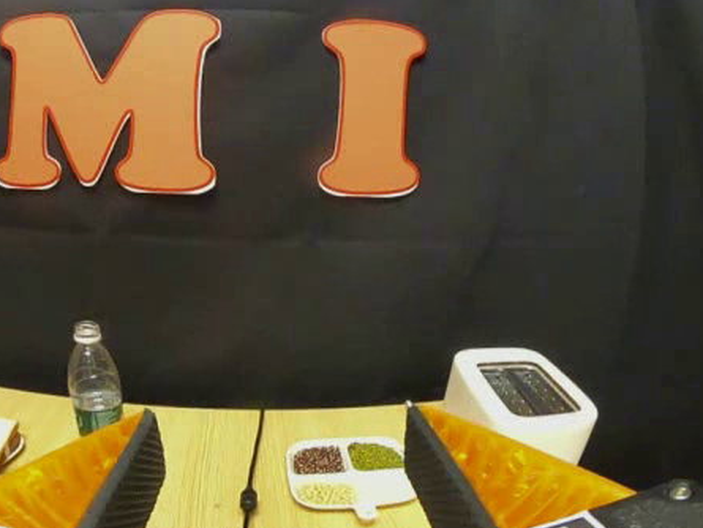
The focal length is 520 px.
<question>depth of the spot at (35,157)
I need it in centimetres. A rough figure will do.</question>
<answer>64 cm or so.</answer>
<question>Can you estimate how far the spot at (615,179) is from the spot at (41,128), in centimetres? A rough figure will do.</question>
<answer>Estimated: 99 cm.</answer>
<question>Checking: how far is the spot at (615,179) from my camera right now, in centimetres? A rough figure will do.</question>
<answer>I'd estimate 84 cm.</answer>
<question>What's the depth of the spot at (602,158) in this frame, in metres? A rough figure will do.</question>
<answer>0.83 m or so.</answer>
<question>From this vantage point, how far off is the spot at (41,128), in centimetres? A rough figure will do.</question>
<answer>Approximately 63 cm.</answer>
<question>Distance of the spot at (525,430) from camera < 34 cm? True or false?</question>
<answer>False.</answer>
